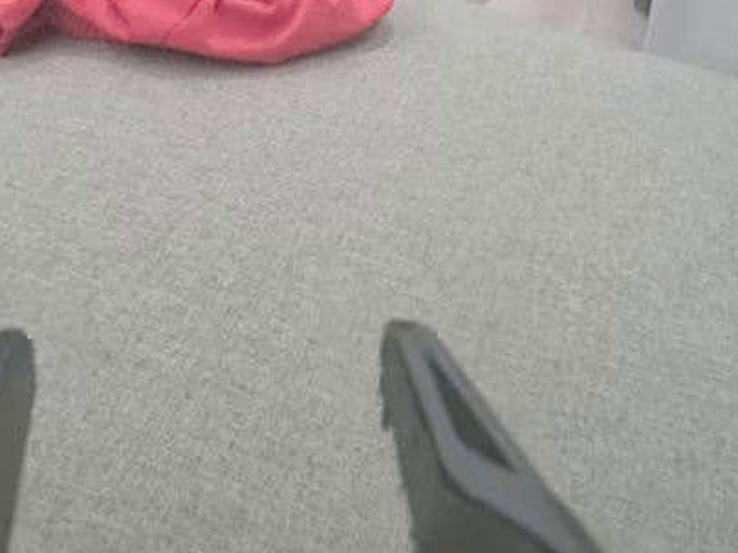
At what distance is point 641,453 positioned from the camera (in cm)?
25.9

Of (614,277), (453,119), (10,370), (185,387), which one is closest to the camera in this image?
(10,370)

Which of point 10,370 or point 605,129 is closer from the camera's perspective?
point 10,370

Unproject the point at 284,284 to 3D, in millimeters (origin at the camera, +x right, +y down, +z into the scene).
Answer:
(-26, 3, 279)

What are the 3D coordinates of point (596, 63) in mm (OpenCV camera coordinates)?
(116, -111, 493)

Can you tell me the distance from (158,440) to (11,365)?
14.2 centimetres

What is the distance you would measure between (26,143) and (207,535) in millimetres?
176

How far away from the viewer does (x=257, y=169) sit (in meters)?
0.326

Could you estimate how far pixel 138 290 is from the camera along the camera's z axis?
265 mm

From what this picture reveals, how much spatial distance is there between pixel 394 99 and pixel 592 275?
127 millimetres

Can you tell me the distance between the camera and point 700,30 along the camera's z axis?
3.118 feet

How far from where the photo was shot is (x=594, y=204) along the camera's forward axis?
35.2cm

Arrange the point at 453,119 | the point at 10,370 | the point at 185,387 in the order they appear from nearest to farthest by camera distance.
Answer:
the point at 10,370 < the point at 185,387 < the point at 453,119

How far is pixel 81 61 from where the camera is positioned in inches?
15.16

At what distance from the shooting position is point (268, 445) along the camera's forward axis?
0.771 feet

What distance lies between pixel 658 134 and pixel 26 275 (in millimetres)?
283

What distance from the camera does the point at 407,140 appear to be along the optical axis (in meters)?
0.365

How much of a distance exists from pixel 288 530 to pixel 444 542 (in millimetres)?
141

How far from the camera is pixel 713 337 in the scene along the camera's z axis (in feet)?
0.992

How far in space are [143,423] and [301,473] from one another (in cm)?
4.3

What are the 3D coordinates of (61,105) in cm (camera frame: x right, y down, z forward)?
(-12.3, -6.9, 34.5)

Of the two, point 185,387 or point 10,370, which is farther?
point 185,387

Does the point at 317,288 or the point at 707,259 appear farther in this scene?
the point at 707,259
